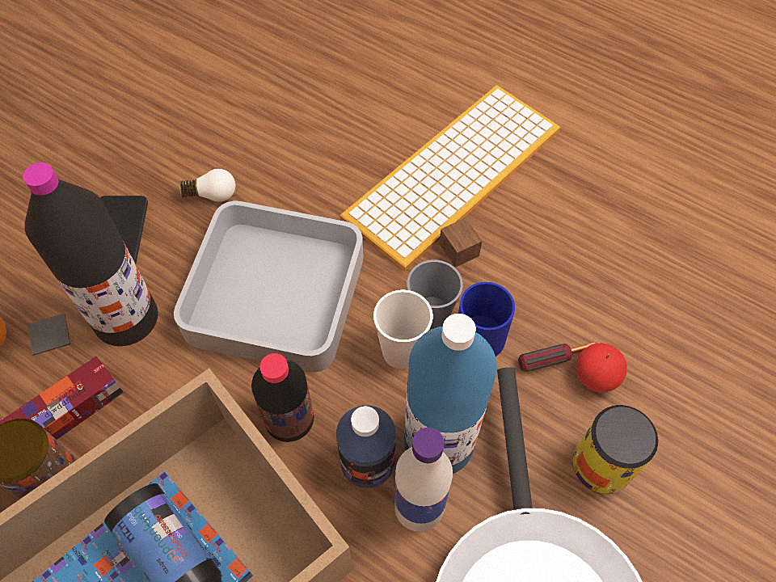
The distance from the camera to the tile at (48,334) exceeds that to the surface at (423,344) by 28.8 cm.
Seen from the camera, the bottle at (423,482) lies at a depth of 78.8 cm.
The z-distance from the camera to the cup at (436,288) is 106.6 cm.
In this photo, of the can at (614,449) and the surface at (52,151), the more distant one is the surface at (52,151).
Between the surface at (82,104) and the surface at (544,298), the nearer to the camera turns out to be the surface at (544,298).
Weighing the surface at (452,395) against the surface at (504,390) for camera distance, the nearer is the surface at (452,395).
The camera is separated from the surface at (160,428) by 89.7 cm.
